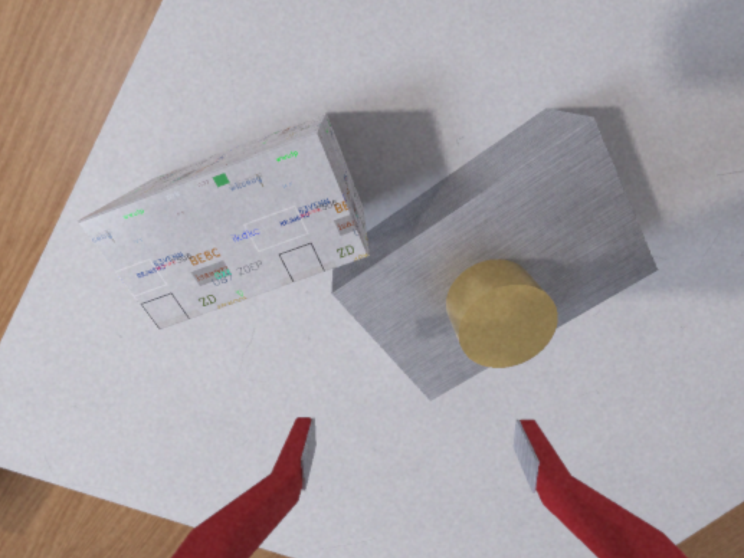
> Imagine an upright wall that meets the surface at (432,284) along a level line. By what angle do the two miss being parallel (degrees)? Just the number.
90
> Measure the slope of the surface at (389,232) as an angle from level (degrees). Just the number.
90
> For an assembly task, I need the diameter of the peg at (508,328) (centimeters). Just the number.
4
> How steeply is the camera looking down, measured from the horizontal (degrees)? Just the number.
61
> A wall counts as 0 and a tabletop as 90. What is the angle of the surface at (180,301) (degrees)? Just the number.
90
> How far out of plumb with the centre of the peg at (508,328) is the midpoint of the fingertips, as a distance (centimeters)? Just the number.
5
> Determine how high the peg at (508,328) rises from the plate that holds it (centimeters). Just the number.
2
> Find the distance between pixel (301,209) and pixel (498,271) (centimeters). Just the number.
9
